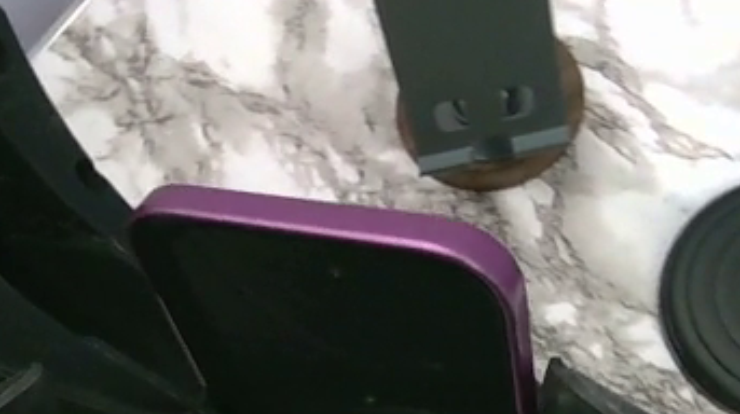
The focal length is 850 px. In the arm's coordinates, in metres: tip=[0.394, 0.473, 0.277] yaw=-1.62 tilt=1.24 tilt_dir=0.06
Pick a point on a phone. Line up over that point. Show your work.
Phone: at (357, 333)
Going straight down, the gripper lands at: (327, 409)
Offset right in the image ≈ 0.011 m
Offset up in the image ≈ 0.010 m
Image right, in the arm's axes = (cos(yaw), sin(yaw)) = (cos(-1.62), sin(-1.62)) = (-0.049, -0.999)
Image up, in the arm's axes = (-sin(yaw), cos(yaw)) = (0.999, -0.049)
Move = offset right × image right + offset up × image up = 0.011 × (-0.049, -0.999) + 0.010 × (0.999, -0.049) = (0.009, -0.011) m
Target = tip + move = (0.394, 0.473) + (0.009, -0.011) = (0.403, 0.462) m
Length of the move = √(0.009² + (-0.011)²) = 0.014 m
Already lined up (within 0.02 m)? 0.014 < 0.02, so yes
